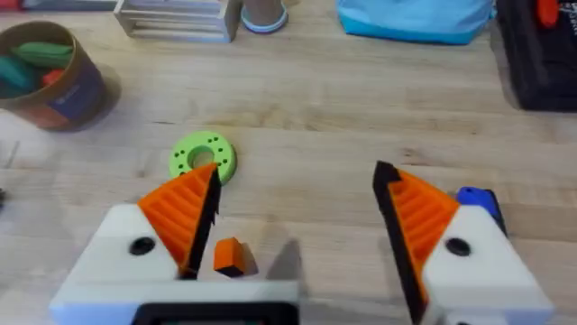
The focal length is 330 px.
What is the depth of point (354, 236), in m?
0.419
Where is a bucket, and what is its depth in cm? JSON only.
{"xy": [63, 105], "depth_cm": 44.5}
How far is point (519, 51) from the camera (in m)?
0.484
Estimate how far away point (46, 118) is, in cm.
45.1
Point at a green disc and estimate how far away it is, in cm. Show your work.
Location: (203, 144)
Endpoints: (172, 151), (235, 160)
Size in pixels = √((235 − 172)² + (160 − 151)²) = 64 px
Real size ≈ 9.0 cm
Depth = focal length × real size ÷ size in pixels = 330 × 9.0 ÷ 64 = 46.4 cm
